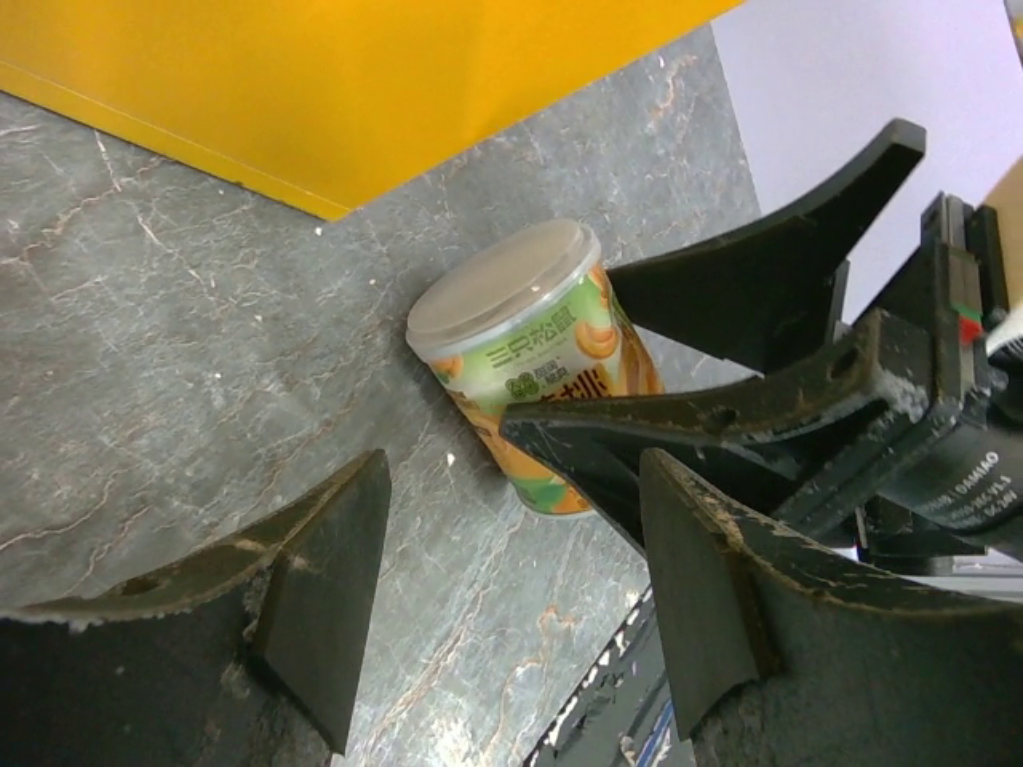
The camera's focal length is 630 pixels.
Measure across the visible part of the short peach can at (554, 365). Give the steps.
Real span ≈ 6.5 cm
Edges: (473, 424), (623, 316)
Apparent span = √((623 - 473)² + (424 - 316)²) = 185 px
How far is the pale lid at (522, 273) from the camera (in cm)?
21.6
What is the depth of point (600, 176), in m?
0.387
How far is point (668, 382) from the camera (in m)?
0.414
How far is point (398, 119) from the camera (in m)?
0.162
